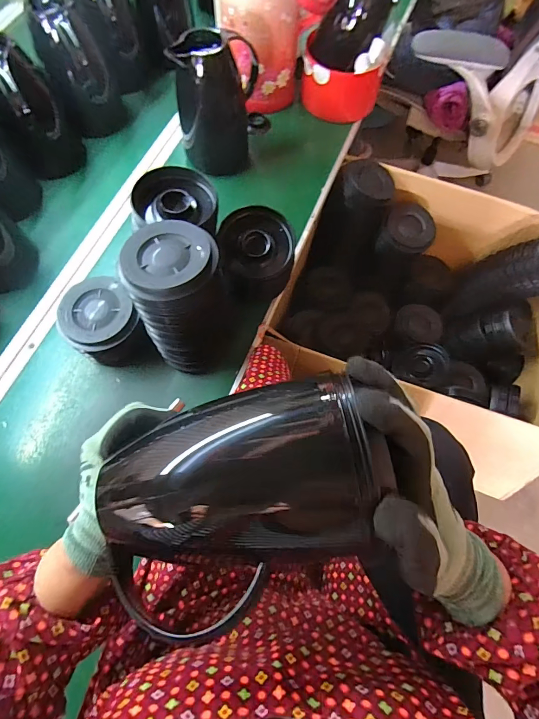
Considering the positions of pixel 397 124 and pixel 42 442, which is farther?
pixel 397 124

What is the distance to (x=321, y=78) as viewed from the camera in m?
0.742

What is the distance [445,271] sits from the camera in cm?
95.3

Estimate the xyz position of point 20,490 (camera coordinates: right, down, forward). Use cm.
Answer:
(-37.8, 19.8, 54.9)

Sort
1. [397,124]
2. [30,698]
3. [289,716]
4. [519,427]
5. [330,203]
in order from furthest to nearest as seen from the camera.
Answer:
1. [397,124]
2. [330,203]
3. [519,427]
4. [30,698]
5. [289,716]

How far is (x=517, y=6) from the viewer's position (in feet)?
4.774

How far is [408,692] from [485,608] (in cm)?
7.7

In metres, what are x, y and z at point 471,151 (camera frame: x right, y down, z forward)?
(0.665, -0.683, 1.188)

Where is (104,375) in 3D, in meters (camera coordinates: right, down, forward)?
(-0.271, 0.025, 0.593)

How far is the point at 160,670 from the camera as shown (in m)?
0.266

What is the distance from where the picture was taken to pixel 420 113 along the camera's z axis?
125.0cm

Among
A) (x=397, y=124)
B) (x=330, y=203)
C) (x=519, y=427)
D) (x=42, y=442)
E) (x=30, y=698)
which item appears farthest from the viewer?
(x=397, y=124)

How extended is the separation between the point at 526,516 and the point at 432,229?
105.1cm

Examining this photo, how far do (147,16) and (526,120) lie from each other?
1234mm

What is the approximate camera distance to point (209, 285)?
1.923 feet

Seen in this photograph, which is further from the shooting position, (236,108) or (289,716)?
(236,108)

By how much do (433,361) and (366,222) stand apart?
366mm

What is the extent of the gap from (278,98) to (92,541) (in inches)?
35.97

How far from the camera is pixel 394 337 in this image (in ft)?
3.006

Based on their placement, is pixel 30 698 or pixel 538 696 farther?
pixel 30 698

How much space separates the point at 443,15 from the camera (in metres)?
1.111

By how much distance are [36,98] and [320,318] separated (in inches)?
28.12

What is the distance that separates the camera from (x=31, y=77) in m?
0.619
